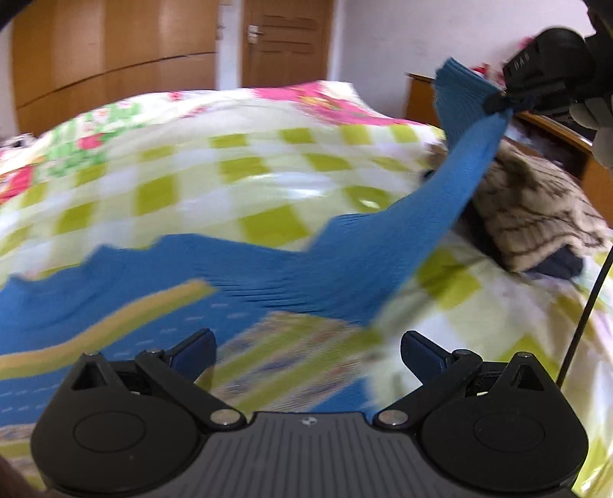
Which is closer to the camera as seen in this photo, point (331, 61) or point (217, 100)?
point (217, 100)

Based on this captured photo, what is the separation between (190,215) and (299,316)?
0.165 meters

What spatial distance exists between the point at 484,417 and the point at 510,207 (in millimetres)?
257

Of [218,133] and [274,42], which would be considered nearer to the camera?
[218,133]

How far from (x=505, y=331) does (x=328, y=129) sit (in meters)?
0.420

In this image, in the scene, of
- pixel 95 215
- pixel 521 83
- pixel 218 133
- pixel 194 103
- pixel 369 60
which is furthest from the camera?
pixel 369 60

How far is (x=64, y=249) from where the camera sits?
221 mm

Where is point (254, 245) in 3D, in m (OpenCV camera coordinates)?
(-0.045, -0.017, 0.236)

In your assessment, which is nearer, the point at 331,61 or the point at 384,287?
the point at 384,287

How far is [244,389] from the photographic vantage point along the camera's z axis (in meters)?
0.145

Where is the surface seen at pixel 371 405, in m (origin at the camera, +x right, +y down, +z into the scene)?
(0.035, 0.079, 0.145)

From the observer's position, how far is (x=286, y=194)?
0.959 feet

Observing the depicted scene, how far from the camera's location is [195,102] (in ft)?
2.110

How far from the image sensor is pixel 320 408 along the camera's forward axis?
0.141m

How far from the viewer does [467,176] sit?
18.6 centimetres

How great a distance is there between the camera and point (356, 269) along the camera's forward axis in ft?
0.667

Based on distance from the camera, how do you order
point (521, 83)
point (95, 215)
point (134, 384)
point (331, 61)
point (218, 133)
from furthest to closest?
1. point (331, 61)
2. point (218, 133)
3. point (95, 215)
4. point (521, 83)
5. point (134, 384)

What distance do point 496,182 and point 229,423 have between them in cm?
32.0

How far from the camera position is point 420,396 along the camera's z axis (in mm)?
67

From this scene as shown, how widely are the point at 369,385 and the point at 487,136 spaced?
221 millimetres

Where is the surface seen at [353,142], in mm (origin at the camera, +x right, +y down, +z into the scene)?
(78, -212, 458)

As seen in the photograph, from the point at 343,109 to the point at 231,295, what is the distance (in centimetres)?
74.0

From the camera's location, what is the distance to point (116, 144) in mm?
364
